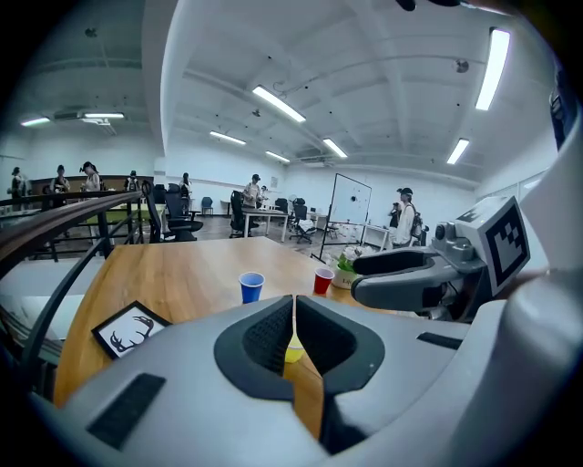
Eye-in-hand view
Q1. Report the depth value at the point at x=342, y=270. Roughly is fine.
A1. Its depth is about 53 centimetres.

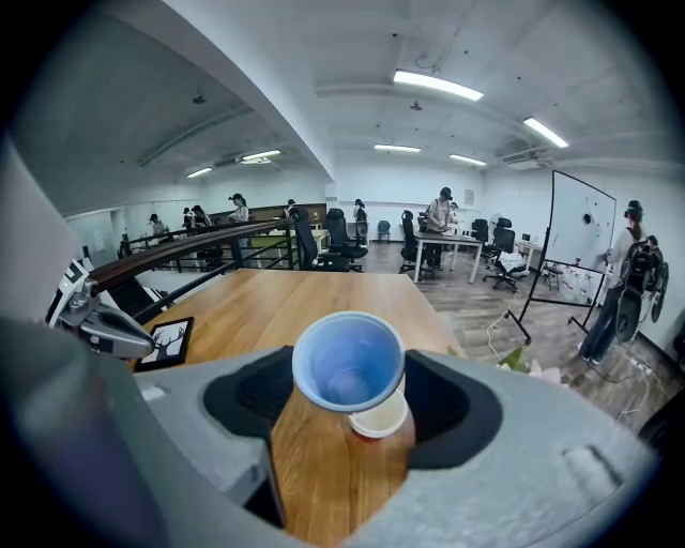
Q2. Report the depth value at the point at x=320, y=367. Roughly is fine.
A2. Its depth is about 11 centimetres.

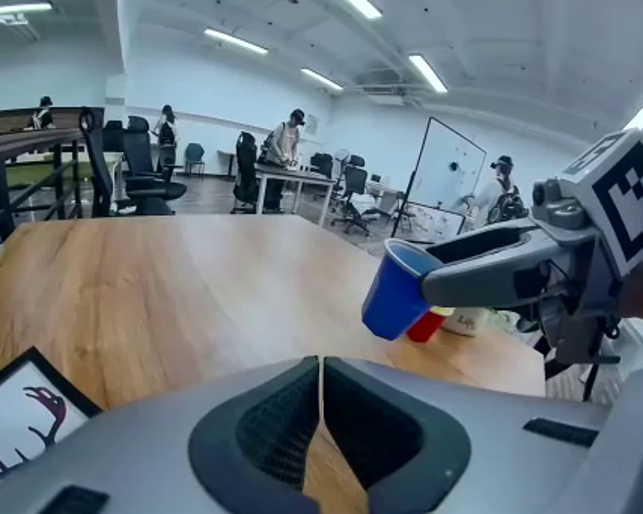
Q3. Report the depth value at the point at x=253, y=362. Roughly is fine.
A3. Its depth is about 28 centimetres.

